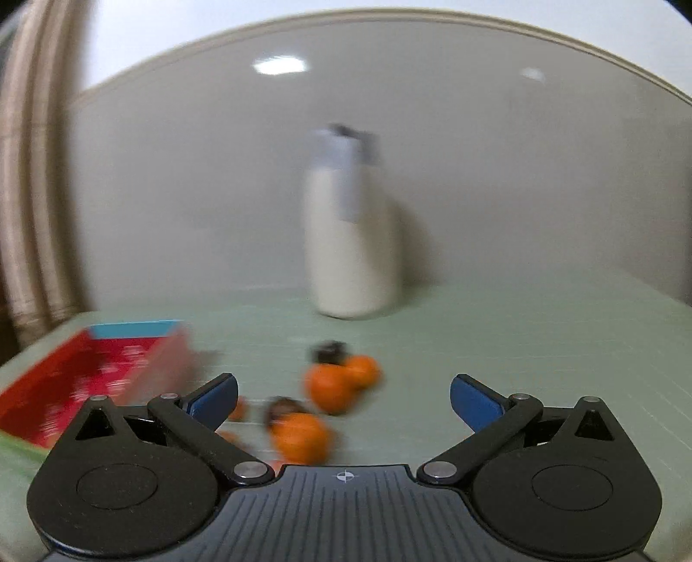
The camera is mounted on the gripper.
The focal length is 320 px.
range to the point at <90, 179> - 53.3 cm.
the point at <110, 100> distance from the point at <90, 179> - 18.8 cm.
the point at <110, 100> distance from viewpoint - 48.0 cm.
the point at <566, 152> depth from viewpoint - 49.0 cm.
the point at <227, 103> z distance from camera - 49.2 cm.
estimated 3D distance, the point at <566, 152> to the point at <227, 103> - 66.3 cm.
